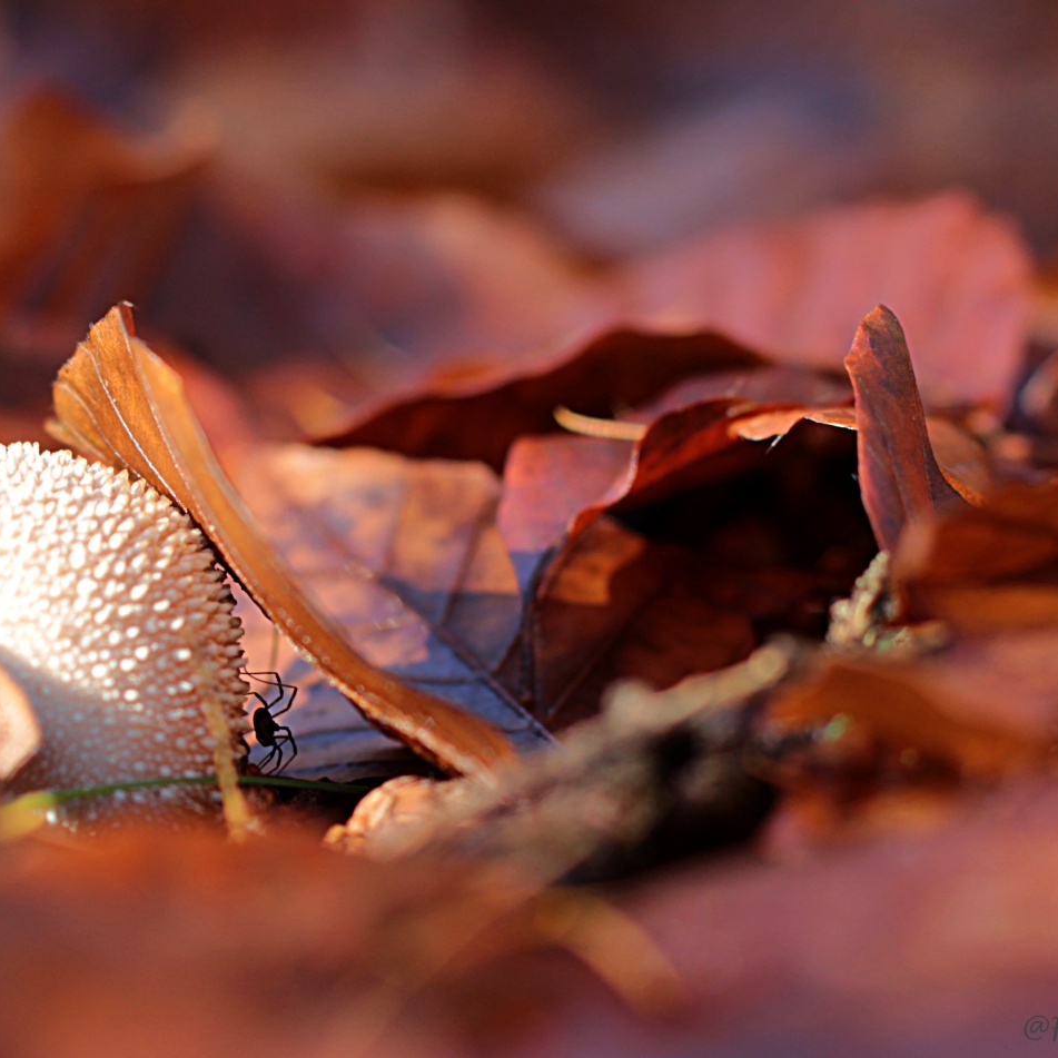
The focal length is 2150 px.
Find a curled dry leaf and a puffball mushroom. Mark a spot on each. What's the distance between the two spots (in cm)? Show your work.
Curled dry leaf: pixel (190, 473), depth ≈ 16.3 cm
Puffball mushroom: pixel (65, 605), depth ≈ 15.9 cm
Difference across the image ≈ 1.3 cm
Depth difference = 16.3 − 15.9 = 0.4 cm
Distance = √(difference across the image² + depth difference²) = √(1.3² + 0.4²) = 1.4 cm
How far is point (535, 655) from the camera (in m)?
0.187
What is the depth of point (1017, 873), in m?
0.116
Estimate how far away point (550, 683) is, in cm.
18.5
